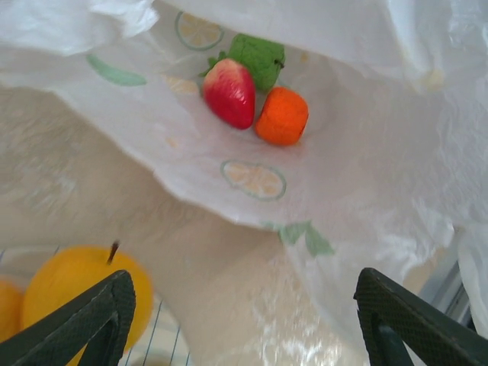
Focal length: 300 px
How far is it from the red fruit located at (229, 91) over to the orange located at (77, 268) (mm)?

221

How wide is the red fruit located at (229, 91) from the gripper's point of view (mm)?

59

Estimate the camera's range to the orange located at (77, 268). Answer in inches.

7

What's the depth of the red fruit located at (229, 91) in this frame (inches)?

12

